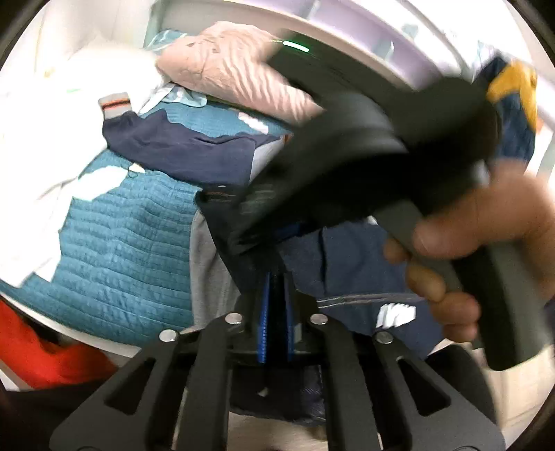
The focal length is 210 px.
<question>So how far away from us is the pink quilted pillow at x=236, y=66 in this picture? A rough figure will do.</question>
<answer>About 17 in.</answer>
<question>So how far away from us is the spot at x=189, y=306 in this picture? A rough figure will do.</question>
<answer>About 7 in.</answer>
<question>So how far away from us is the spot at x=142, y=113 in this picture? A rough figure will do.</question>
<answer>About 15 in.</answer>
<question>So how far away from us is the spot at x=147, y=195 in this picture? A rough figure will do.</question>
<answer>About 10 in.</answer>
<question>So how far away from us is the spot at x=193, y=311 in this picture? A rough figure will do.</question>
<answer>About 7 in.</answer>
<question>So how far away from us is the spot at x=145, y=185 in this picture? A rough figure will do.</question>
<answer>About 10 in.</answer>
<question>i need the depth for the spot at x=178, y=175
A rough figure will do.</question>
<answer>About 12 in.</answer>
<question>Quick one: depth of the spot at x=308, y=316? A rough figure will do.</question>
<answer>About 3 in.</answer>
